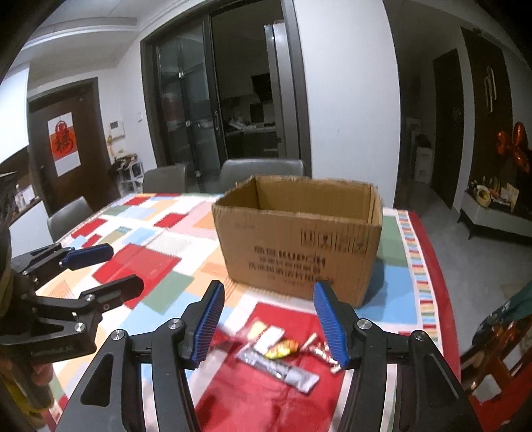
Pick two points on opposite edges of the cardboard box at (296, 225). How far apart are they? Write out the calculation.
Real size ≈ 20.5 cm
Opposite edges: (286, 294), (303, 177)
Size in pixels = √((303 − 286)² + (294 − 177)²) = 118 px
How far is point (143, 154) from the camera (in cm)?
183.5
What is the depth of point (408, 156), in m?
2.577
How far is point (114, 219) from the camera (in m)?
0.719
